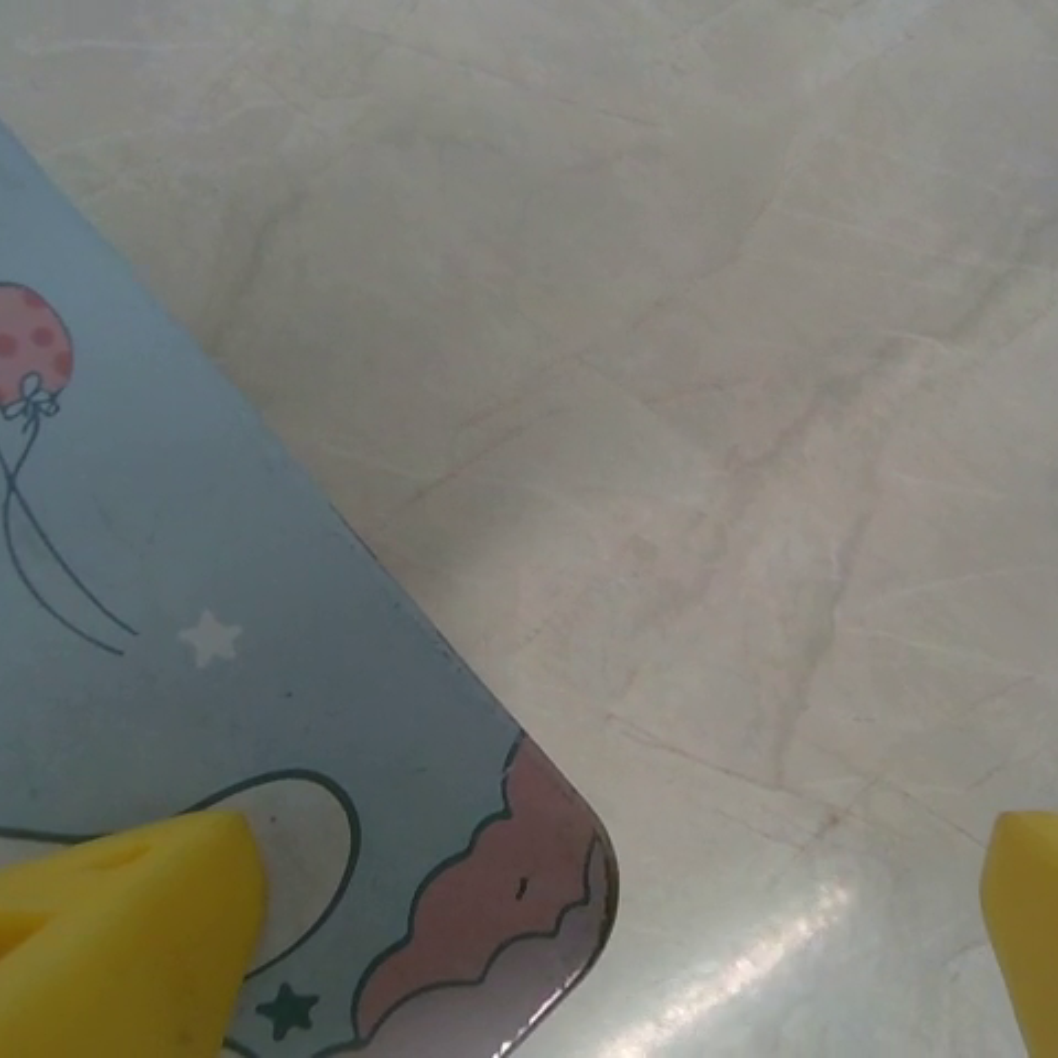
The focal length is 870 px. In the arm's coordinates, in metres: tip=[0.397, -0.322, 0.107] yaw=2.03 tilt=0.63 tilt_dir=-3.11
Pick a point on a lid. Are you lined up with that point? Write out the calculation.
Lid: at (164, 640)
Spot straight below the gripper: (593, 835)
Error right in the picture: about -0.048 m
Error up in the picture: about 0.024 m
Picture right, in the arm's axes = (cos(yaw), sin(yaw)) = (cos(2.03), sin(2.03)) = (-0.443, 0.896)
Picture up, in the arm's axes = (-sin(yaw), cos(yaw)) = (-0.896, -0.443)
Move = error right * picture right + error up * picture up = -0.048 * (-0.443, 0.896) + 0.024 * (-0.896, -0.443) = (0.000, -0.054) m
Goal = tip + move = (0.397, -0.322) + (0.000, -0.054) = (0.397, -0.376) m
Distance to move = sqrt(0.000^2 + (-0.054)^2) = 0.054 m
Lined up (within 0.02 m)? 0.054 >= 0.02, so no
